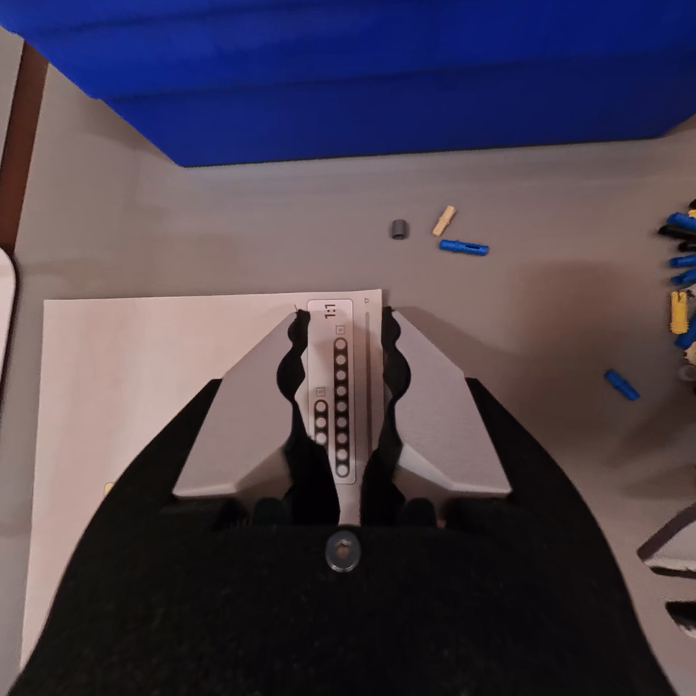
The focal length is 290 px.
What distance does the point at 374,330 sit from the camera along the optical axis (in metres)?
0.153

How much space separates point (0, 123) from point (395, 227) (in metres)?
0.260

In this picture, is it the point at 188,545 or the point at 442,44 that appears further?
the point at 442,44

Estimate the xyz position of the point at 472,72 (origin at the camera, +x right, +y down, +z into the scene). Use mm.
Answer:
(48, -106, 113)

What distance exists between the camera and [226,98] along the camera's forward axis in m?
0.124

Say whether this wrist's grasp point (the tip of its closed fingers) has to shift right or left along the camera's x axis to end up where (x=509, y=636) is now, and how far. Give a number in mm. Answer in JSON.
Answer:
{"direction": "right", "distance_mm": 23}

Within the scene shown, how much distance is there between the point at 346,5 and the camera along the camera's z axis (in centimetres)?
9.0

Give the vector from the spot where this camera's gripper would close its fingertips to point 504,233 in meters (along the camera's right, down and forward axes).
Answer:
(0.083, -0.046, 0.002)

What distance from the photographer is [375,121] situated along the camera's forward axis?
138mm

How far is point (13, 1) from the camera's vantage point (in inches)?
3.43

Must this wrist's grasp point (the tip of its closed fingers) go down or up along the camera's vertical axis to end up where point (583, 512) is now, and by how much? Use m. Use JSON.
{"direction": "down", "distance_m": 0.048}

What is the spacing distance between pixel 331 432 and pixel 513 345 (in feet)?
0.342

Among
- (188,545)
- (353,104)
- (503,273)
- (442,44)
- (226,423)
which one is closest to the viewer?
(188,545)

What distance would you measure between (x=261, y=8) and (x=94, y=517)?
144mm

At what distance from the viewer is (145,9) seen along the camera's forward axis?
0.294 feet

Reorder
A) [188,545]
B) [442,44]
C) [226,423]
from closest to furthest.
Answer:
[188,545] → [226,423] → [442,44]

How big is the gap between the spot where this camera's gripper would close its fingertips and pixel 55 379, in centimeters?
17.0

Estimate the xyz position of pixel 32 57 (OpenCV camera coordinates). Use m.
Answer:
(-0.202, -0.186, 0.187)

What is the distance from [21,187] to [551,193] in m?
0.311

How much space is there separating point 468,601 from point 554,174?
194mm

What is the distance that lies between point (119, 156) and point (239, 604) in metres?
0.238

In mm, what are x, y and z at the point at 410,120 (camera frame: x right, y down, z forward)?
(29, -107, 137)

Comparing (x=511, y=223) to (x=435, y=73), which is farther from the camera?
(x=511, y=223)

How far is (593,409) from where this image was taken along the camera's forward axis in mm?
145

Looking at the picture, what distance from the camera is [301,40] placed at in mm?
100

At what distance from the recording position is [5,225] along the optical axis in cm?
18.0
